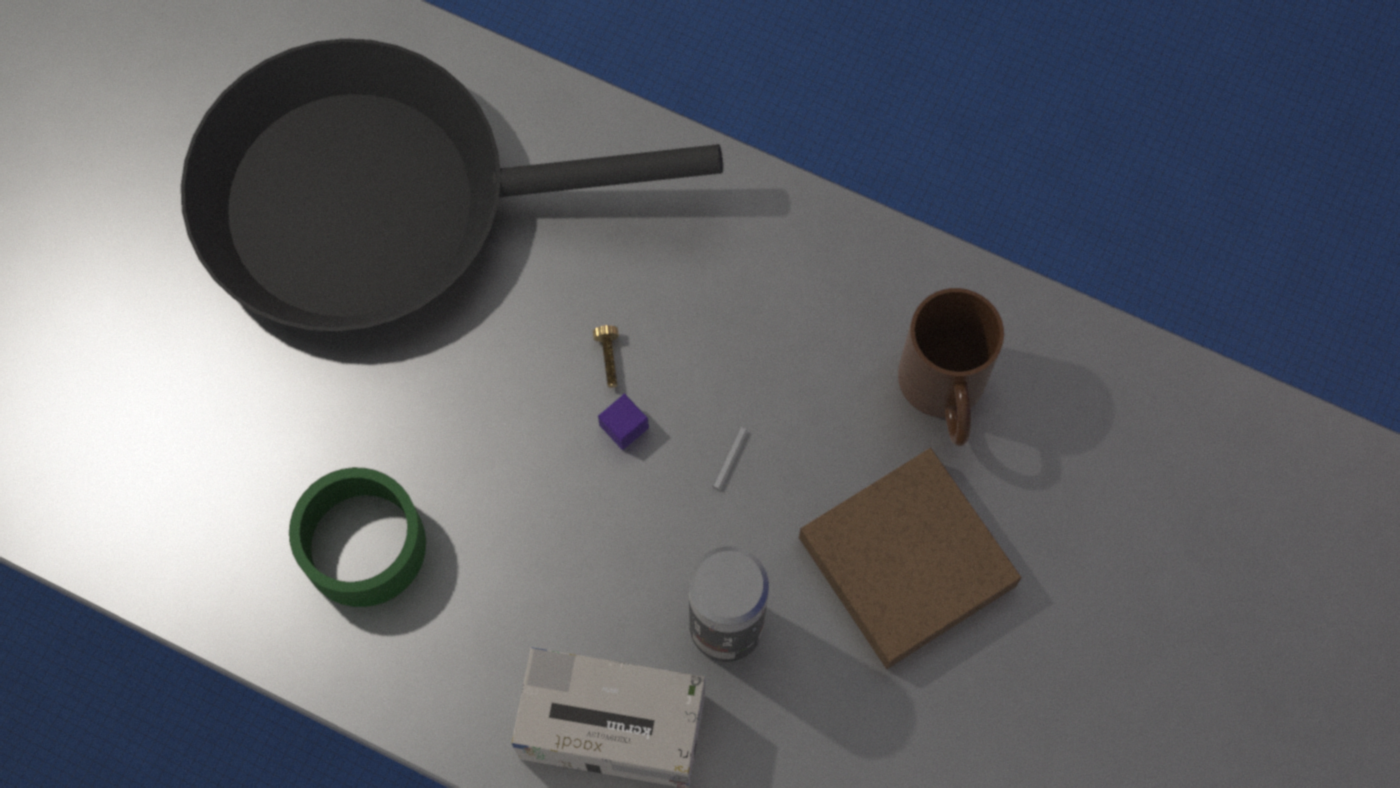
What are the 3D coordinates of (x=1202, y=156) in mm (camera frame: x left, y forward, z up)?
(-615, 2519, 291)

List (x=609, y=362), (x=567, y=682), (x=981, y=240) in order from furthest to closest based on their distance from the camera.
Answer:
(x=981, y=240), (x=609, y=362), (x=567, y=682)

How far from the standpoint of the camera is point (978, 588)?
146.1 centimetres

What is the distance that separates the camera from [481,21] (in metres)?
2.577

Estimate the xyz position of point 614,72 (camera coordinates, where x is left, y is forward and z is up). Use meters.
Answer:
(0.106, 2.554, 0.399)

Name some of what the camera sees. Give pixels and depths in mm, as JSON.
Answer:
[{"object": "cube", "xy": [623, 421], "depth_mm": 1503}, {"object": "mug", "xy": [955, 346], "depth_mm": 1546}]

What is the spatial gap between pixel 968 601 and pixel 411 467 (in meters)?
0.418

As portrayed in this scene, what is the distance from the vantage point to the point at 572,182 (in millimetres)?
1538

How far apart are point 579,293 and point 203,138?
0.308 meters

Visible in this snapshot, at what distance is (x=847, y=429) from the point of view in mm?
1529

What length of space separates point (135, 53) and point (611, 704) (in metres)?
0.659

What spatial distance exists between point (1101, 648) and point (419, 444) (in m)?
0.519

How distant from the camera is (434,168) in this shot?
159.2cm

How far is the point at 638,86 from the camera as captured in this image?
254.8cm

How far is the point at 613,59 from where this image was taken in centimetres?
256.0

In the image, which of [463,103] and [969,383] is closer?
[969,383]

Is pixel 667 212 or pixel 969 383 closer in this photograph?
pixel 969 383

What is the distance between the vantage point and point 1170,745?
1.455 metres
